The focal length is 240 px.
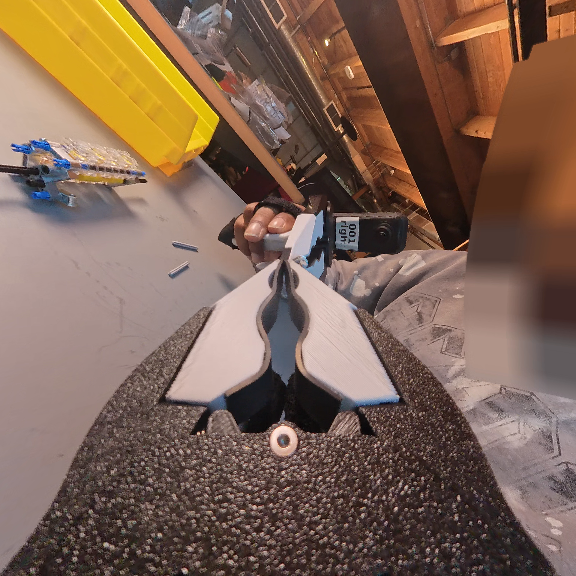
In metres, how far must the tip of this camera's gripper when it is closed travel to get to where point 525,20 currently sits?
3.429

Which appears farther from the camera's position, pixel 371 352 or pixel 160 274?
pixel 160 274

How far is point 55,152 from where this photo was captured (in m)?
0.173

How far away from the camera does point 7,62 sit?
24.7 cm

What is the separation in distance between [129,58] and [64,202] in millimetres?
223

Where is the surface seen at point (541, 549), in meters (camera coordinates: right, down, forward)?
(0.190, 0.197, 0.182)

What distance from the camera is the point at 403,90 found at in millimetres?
3503

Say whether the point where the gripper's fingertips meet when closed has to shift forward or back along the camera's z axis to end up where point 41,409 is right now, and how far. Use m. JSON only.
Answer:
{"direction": "back", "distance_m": 0.040}

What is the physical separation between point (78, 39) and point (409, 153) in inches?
196.55

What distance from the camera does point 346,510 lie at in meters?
0.043

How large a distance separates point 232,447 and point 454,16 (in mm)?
4840

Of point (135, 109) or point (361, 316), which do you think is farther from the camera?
point (135, 109)

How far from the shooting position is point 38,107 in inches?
9.52

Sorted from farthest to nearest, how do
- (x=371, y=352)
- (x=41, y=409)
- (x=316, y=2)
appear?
1. (x=316, y=2)
2. (x=41, y=409)
3. (x=371, y=352)

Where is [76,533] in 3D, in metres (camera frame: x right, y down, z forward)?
(-0.036, 0.041, 0.041)

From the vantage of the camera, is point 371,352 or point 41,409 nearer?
point 371,352

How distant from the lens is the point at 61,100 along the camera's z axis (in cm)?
28.1

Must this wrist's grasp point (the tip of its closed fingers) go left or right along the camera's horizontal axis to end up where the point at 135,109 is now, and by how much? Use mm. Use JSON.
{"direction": "left", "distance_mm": 200}

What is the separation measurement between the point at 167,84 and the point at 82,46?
3.72 inches

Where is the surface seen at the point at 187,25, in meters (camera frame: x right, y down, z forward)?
(-0.237, -0.615, 0.566)

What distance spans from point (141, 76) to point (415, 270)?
0.484 metres

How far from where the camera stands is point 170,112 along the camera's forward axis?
12.49 inches

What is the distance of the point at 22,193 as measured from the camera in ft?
0.565

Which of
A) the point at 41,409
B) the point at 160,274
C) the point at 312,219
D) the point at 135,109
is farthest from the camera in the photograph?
the point at 135,109

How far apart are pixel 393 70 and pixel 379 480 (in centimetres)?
480.3

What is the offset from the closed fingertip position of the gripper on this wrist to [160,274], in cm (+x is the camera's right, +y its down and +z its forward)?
(-12.3, 0.2, 8.1)

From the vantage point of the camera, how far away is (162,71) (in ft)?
1.455
